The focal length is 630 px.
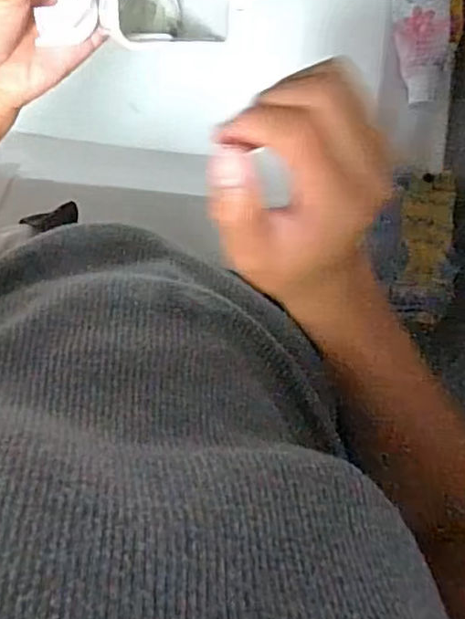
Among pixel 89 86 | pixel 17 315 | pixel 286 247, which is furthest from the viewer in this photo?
pixel 89 86

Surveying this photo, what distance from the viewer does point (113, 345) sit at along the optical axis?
315 mm

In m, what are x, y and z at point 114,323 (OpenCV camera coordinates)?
(-0.062, 0.006, 0.324)

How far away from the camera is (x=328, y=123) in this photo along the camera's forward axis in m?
0.25

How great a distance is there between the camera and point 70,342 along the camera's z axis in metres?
0.31

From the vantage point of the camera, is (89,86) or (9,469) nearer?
(9,469)

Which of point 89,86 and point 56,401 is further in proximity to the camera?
point 89,86

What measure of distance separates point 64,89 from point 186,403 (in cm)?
42.2

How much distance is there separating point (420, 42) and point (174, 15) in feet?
1.03

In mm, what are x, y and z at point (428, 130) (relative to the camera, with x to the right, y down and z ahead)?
(173, -164, 563)

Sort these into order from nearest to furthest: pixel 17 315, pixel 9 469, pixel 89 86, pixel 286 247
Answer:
pixel 9 469 < pixel 286 247 < pixel 17 315 < pixel 89 86

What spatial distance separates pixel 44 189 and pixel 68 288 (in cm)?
22.3

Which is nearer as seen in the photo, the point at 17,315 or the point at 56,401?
the point at 56,401

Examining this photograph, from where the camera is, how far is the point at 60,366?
0.30 m

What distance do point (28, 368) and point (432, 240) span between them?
14.50 inches

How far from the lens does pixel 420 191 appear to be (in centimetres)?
53.7

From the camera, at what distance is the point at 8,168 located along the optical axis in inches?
20.18

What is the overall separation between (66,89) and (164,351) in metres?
0.40

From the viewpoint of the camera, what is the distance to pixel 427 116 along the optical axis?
556mm

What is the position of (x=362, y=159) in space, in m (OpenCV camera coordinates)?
(0.052, -0.062, 0.254)

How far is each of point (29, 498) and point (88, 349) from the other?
0.11 metres

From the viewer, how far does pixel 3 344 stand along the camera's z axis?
0.30m

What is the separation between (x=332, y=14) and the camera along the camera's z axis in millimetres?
582
